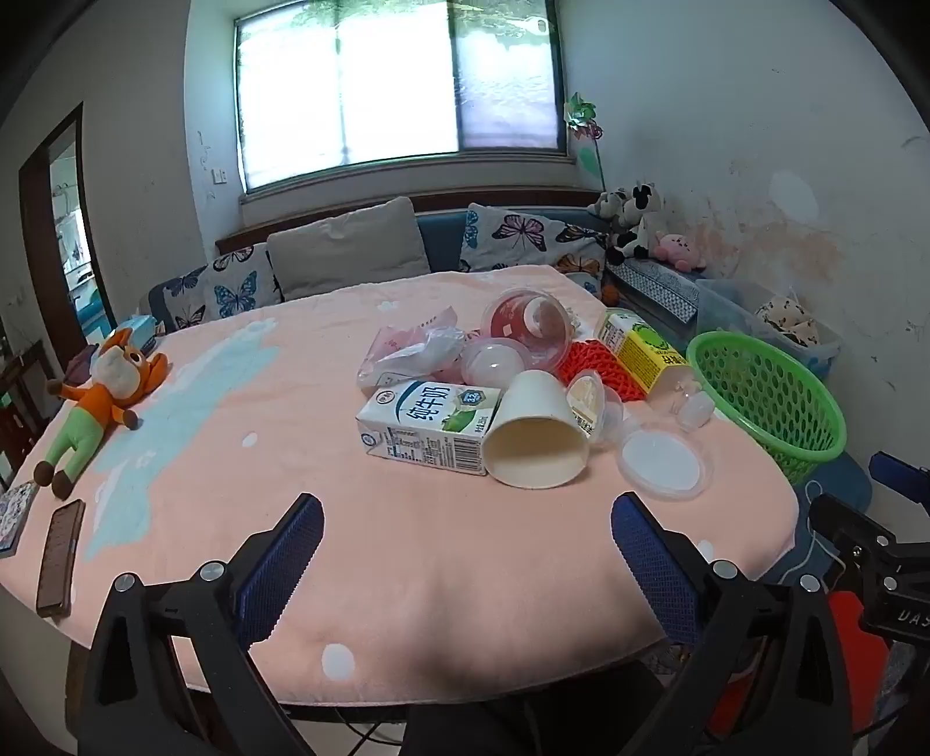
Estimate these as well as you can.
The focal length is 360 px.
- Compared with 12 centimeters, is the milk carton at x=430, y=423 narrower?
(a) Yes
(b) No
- a
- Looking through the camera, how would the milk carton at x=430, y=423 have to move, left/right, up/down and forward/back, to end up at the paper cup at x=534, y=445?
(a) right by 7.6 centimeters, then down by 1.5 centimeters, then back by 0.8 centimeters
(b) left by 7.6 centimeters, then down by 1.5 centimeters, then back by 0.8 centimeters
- a
